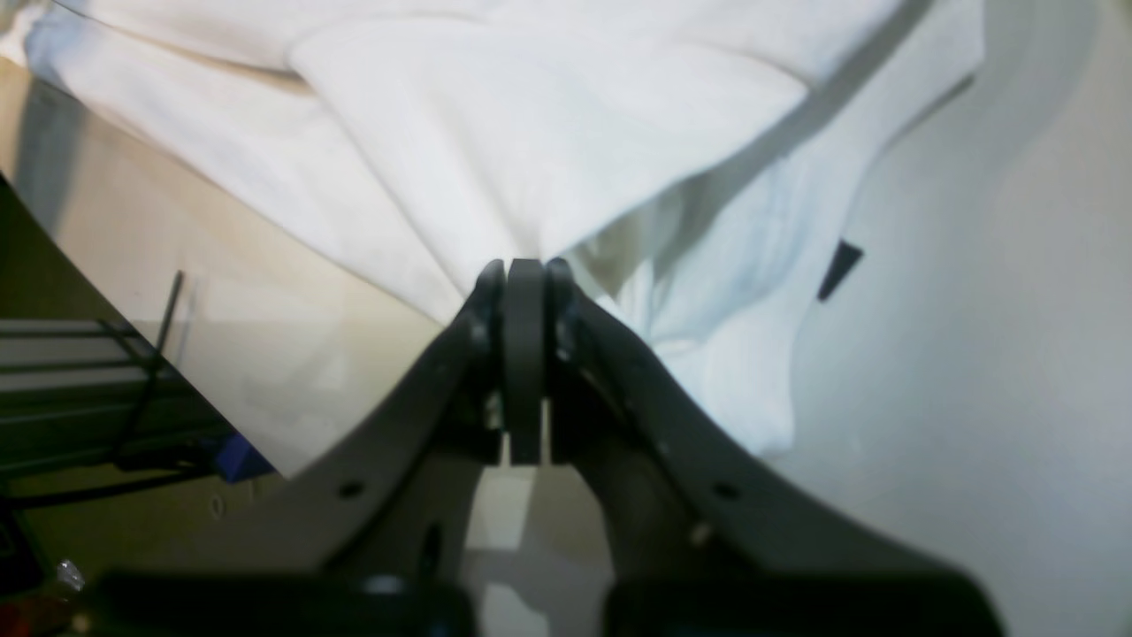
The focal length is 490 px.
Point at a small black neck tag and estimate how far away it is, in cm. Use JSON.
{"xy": [840, 266], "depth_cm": 16.6}
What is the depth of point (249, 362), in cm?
25.3
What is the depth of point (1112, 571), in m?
0.15
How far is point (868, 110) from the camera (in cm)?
15.9
